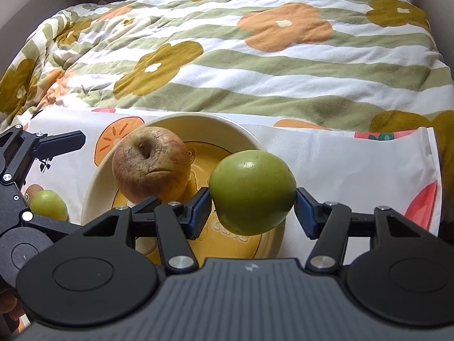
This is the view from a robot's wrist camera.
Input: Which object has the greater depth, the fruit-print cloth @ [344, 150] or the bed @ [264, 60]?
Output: The bed is the more distant one.
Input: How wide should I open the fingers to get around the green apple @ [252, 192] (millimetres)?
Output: Close to 47 mm.
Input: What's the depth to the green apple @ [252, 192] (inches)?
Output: 4.7 in or so.
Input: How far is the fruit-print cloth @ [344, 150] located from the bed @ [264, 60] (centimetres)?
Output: That's roughly 42.8 cm.
